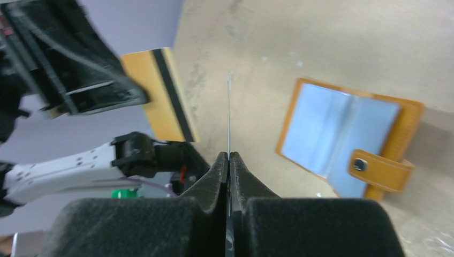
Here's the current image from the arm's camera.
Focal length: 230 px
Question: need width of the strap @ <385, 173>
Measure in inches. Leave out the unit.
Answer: 0.9

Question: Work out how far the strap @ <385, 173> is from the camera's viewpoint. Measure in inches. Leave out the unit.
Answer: 6.4

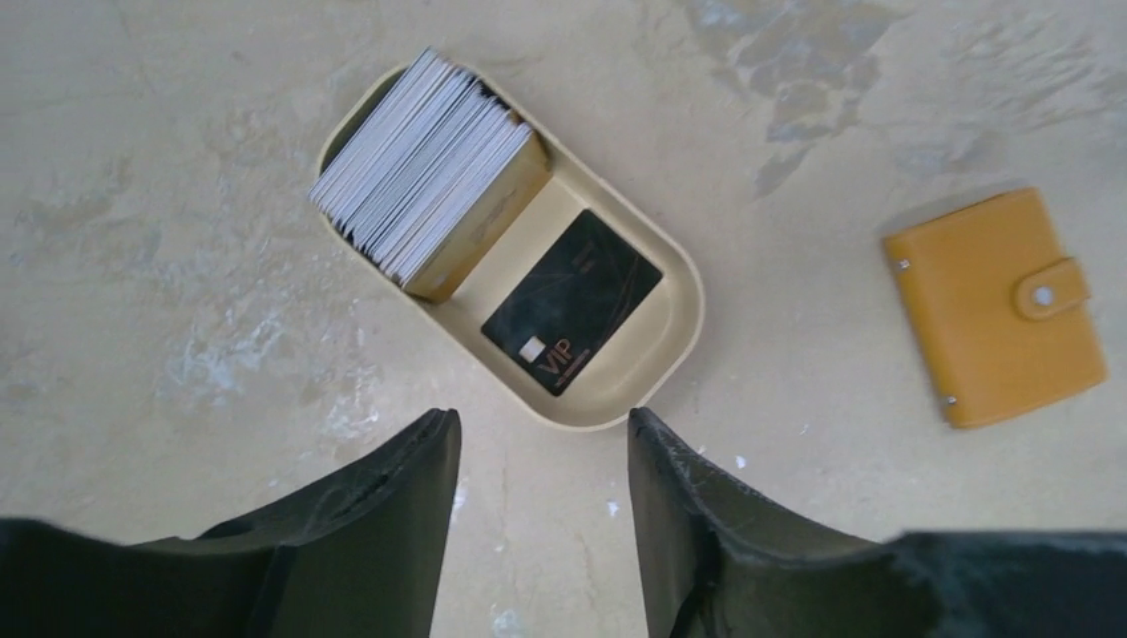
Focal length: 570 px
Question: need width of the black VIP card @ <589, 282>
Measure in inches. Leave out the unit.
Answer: 2.1

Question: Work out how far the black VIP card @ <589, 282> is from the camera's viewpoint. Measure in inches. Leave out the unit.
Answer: 11.7

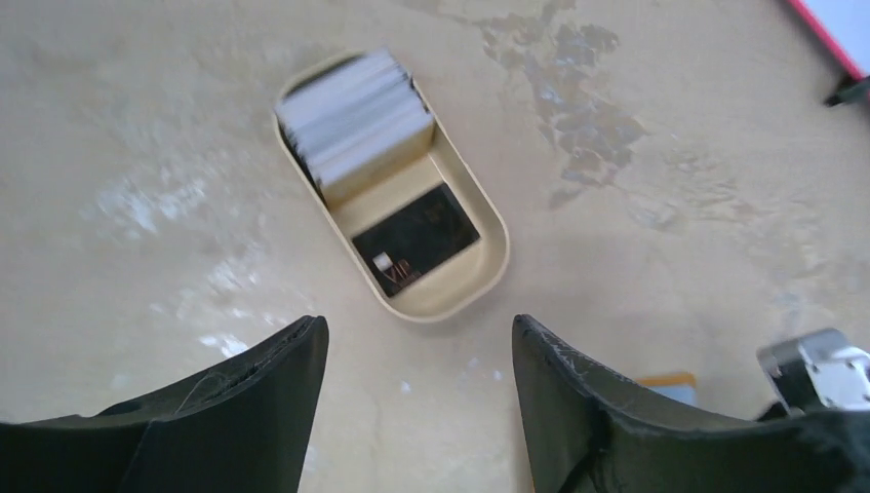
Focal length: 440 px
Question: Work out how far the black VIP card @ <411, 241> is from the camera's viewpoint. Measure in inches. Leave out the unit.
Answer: 13.1

